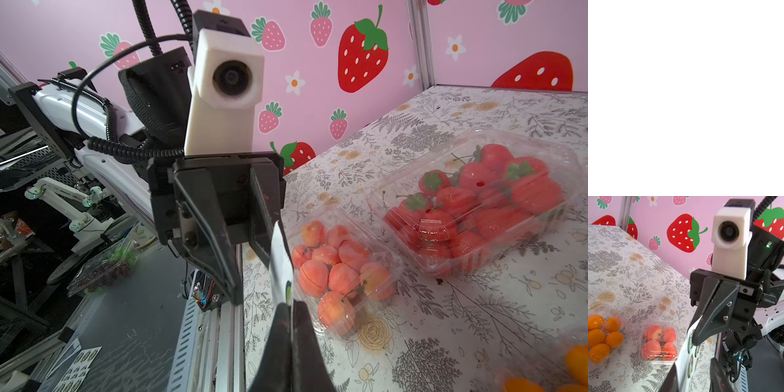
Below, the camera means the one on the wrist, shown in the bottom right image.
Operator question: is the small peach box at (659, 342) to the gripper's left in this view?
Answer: yes
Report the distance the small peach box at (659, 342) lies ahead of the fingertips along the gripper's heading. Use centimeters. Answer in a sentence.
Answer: The axial distance from the jaws to the small peach box at (659, 342) is 14.0 cm.
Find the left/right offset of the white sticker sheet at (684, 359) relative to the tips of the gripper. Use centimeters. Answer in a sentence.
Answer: The lateral move that lines the hand up with the white sticker sheet at (684, 359) is 1.0 cm left.
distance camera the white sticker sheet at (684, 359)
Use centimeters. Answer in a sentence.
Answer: Along the camera's viewing axis, the white sticker sheet at (684, 359) is 9.0 cm out.
